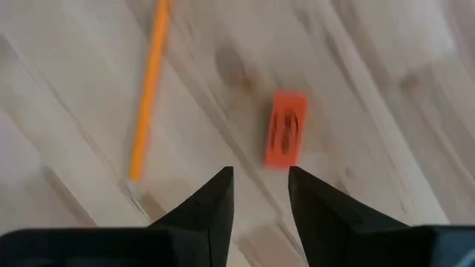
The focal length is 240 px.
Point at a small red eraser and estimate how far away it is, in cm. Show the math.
Position in the image: (286, 139)
Endpoints: (279, 168), (292, 91)
Span in pixels = √((292 − 279)² + (168 − 91)²) = 78 px
Physical span ≈ 4.7 cm
Depth = focal length × physical span ÷ span in pixels = 240 × 4.7 ÷ 78 = 14.5 cm
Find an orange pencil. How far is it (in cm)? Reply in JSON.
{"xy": [149, 96], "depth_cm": 15.1}
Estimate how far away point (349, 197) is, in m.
0.074
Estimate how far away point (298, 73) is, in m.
0.140
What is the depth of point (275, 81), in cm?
14.2
